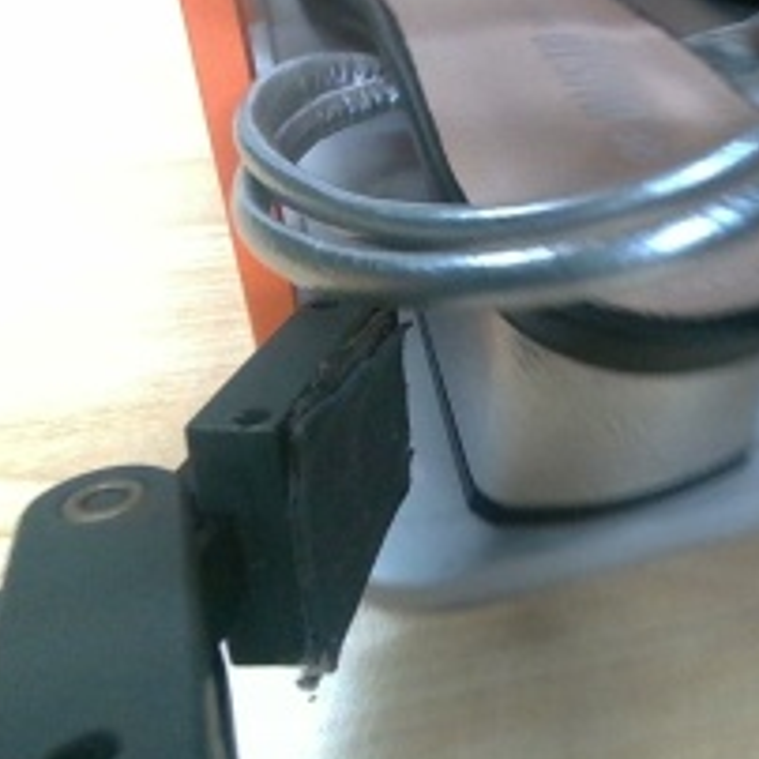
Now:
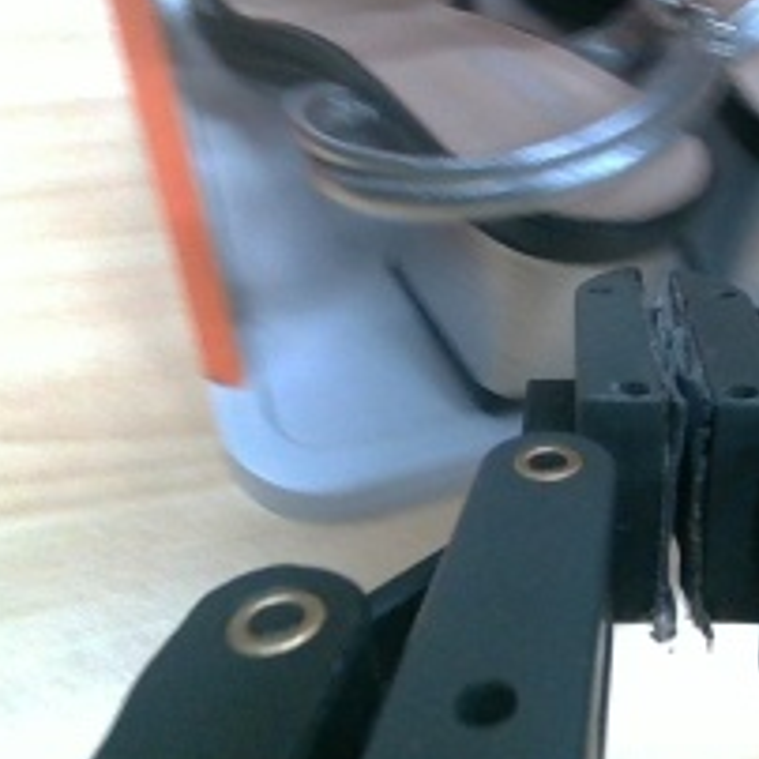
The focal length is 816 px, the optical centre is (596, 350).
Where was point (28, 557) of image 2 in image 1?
hidden
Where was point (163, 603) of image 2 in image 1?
hidden
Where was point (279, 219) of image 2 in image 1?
hidden
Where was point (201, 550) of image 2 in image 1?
hidden
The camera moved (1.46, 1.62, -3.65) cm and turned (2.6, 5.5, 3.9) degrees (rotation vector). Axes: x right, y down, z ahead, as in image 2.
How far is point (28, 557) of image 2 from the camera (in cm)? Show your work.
Same point in image 1: hidden, so can't triangulate
Depth by eye ≈ 14.8 cm
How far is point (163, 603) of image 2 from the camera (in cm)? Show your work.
Same point in image 1: hidden, so can't triangulate
Depth by eye ≈ 14.8 cm
